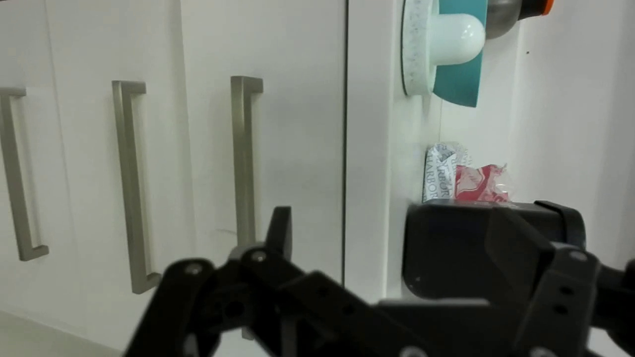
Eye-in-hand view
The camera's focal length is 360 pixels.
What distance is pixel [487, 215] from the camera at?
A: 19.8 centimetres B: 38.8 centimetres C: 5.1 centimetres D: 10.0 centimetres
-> B
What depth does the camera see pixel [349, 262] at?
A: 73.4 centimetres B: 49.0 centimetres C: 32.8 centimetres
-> C
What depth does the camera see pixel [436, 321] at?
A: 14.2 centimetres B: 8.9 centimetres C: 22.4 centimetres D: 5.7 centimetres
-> B
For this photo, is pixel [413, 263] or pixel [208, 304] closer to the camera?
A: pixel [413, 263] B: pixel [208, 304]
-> B
